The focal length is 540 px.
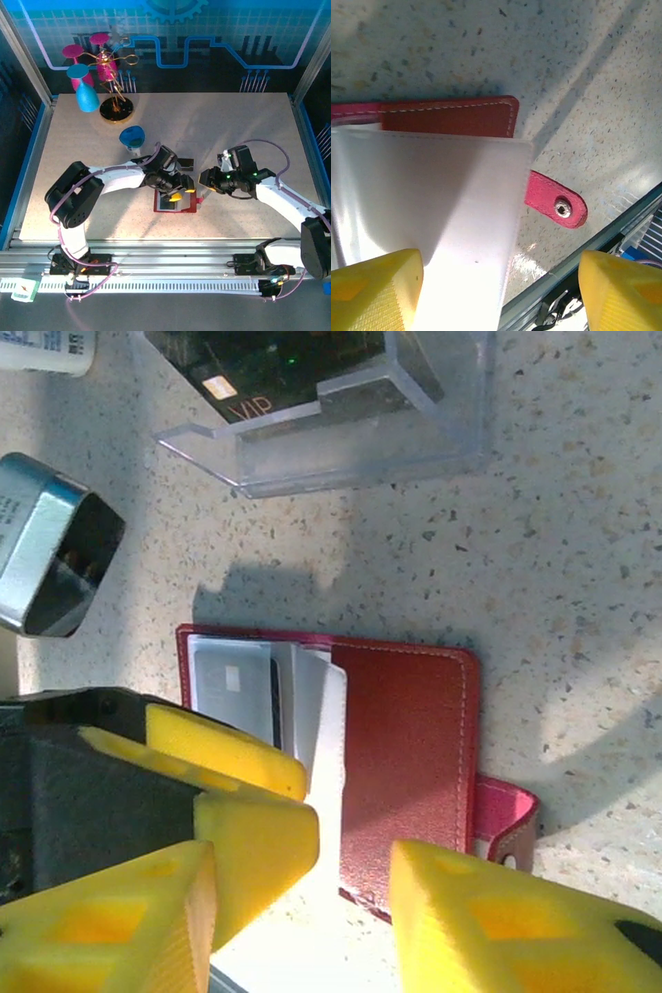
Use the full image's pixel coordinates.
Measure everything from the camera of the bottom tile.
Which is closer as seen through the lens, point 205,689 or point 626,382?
point 626,382

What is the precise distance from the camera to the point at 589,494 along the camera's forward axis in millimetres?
142

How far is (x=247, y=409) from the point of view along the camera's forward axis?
190 mm

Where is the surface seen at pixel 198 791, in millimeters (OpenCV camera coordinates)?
(-28, 27, 110)

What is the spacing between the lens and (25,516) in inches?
5.00

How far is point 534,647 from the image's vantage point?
6.19 inches

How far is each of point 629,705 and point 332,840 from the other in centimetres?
12.4

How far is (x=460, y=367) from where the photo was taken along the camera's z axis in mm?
158

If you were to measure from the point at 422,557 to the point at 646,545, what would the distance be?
0.204ft

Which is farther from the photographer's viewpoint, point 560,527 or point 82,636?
point 82,636

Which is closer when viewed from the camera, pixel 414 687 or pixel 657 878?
pixel 657 878

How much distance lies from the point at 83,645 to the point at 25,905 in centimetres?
31.8

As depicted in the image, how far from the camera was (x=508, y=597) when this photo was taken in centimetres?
16.0

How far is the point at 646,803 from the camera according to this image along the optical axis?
0.473ft

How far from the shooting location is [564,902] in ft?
0.226

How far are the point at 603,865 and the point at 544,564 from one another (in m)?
0.085

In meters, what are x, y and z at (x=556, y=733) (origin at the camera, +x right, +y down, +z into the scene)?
(0.064, 0.020, 0.157)
